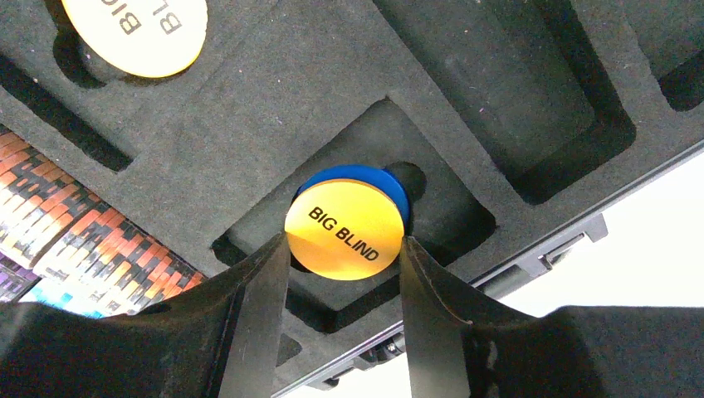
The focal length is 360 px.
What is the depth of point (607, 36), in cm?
10.2
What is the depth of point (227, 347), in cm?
7.5
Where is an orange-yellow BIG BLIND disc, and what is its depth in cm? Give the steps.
Position in the image: (344, 230)
Edge pixels: (285, 229), (403, 229)
Size in the image = 403 - 285 = 118 px
Real size ~ 4.6 cm
Depth = focal length * real size / size in the image = 360 * 4.6 / 118 = 14.0 cm
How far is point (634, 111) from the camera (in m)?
0.11
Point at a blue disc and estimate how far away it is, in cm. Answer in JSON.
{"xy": [366, 174], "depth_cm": 13.4}
